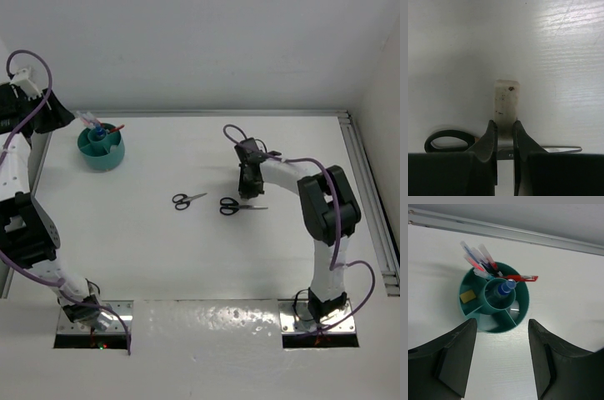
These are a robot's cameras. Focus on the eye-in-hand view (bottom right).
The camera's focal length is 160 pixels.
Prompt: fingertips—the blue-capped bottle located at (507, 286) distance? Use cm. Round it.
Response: 13 cm away.

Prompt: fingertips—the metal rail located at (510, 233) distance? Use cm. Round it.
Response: 41 cm away.

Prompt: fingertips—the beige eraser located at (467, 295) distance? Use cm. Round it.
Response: 23 cm away.

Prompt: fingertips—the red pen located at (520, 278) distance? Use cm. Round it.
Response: 20 cm away.

